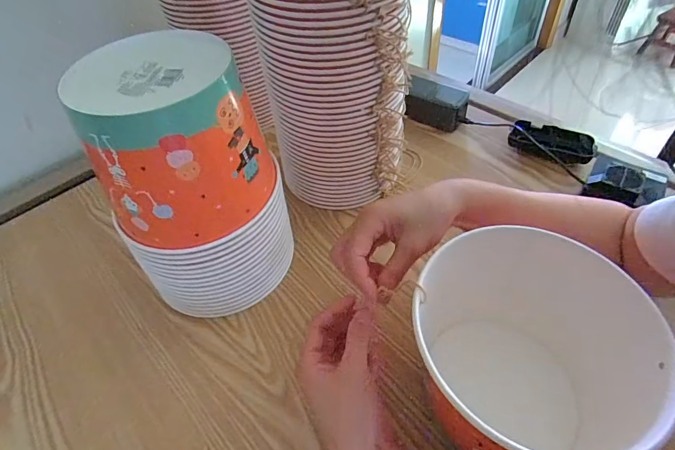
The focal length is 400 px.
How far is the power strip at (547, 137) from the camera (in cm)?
57.3
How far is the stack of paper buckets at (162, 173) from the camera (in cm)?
39.0
